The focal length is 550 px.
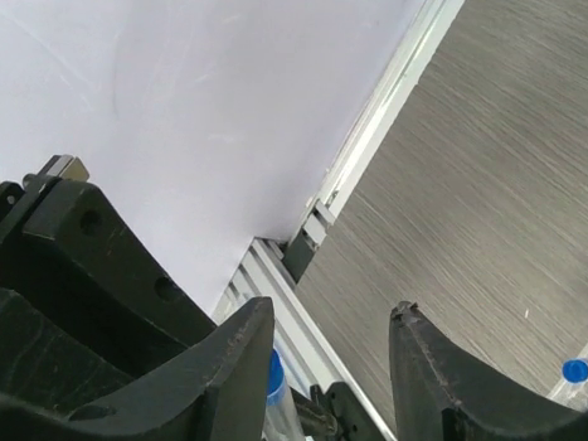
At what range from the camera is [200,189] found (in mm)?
594

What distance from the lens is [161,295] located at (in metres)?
0.18

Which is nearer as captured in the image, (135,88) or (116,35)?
(116,35)

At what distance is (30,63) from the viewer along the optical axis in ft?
1.45

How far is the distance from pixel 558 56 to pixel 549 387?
0.25m

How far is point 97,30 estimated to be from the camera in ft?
1.48

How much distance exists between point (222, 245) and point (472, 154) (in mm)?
326

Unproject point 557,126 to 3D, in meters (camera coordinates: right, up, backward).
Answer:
(0.199, 0.071, -0.398)

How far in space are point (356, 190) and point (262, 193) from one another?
0.421 ft

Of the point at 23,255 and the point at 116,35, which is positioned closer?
the point at 23,255

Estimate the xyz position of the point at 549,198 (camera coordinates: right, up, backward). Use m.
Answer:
(0.193, 0.017, -0.396)

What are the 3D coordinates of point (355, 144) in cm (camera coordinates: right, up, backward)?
(6.7, 8.1, -58.3)

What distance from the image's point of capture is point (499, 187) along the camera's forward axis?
430mm

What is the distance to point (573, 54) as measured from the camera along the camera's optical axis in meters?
0.40

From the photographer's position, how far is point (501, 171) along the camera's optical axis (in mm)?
430

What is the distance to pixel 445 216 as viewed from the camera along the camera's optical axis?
467mm

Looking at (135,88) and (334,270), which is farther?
(334,270)

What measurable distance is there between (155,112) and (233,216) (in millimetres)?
166

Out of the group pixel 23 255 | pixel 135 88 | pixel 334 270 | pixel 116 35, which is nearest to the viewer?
pixel 23 255

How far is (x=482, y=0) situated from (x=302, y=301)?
0.34 m

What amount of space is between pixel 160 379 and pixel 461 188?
0.41 m

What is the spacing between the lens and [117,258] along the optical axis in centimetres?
16.6

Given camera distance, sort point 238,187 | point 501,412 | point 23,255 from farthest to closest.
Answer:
point 238,187 → point 23,255 → point 501,412
